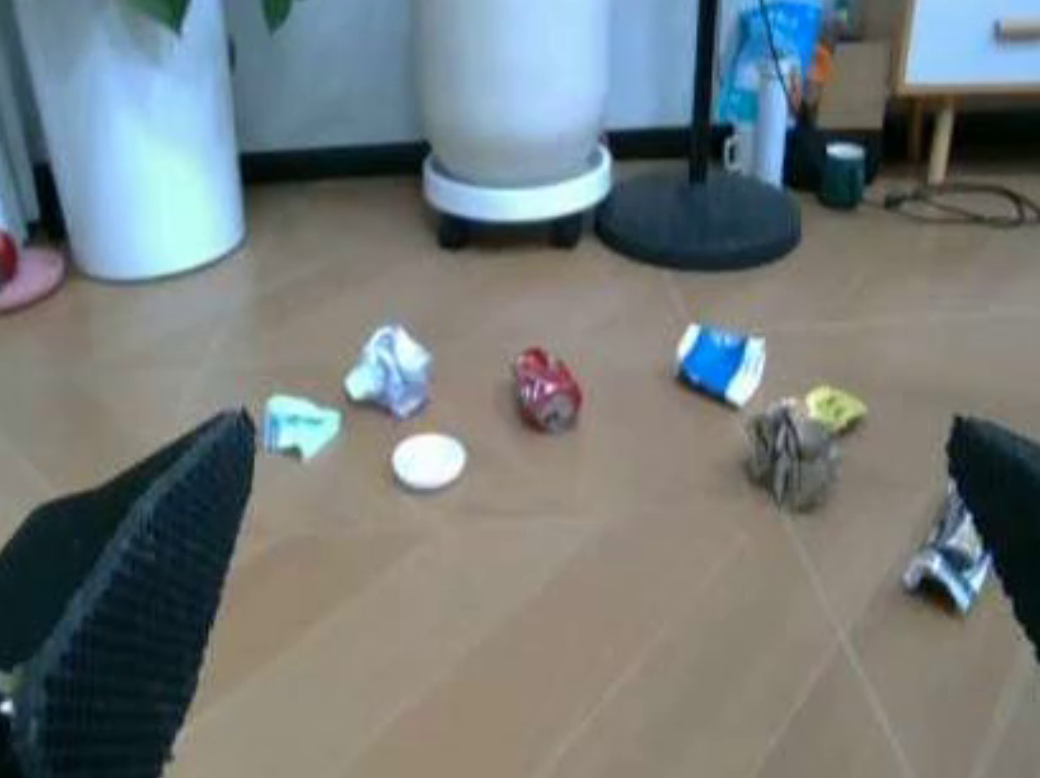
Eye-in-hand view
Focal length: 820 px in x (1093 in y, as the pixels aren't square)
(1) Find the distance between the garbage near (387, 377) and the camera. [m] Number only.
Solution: 1.143
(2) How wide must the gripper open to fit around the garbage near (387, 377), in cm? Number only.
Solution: 11.1
